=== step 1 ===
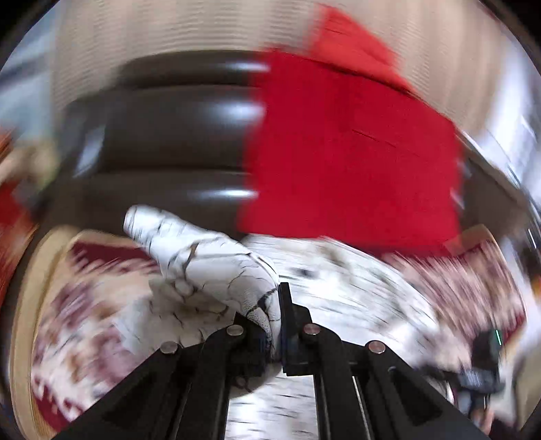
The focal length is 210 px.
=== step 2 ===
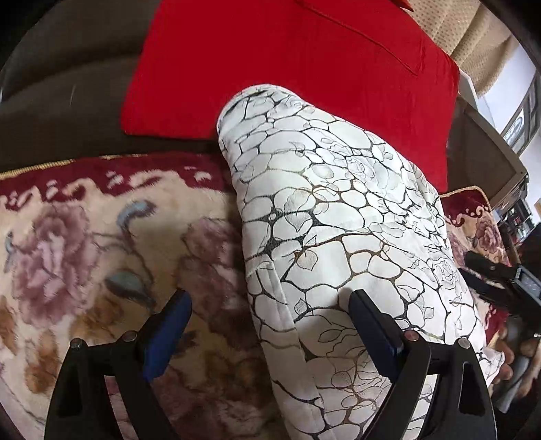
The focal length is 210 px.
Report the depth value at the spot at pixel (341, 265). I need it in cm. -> 12.4 cm
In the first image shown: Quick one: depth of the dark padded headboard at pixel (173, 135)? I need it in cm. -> 44.5 cm
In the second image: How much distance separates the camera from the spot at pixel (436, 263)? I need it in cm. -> 14.5 cm
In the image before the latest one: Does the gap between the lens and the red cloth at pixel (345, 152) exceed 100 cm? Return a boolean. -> false
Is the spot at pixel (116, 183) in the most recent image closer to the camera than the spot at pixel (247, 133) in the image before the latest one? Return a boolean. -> true
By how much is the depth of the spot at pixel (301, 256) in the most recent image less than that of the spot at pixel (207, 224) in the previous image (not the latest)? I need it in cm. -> 32.0 cm
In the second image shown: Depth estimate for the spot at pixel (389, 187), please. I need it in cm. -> 19.4 cm
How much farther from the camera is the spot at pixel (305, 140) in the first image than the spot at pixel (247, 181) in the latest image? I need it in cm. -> 27.6 cm
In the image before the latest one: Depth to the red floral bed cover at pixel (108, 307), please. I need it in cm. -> 27.3 cm
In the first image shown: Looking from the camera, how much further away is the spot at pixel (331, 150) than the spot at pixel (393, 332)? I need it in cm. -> 18.2 cm
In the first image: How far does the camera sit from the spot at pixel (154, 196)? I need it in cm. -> 42.7 cm
